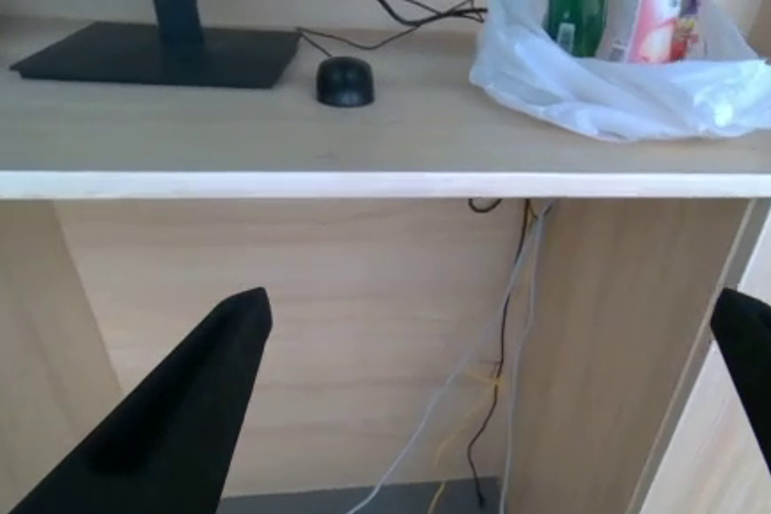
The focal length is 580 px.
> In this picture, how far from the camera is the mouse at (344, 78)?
48.7cm.
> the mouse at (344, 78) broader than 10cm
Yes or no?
No.
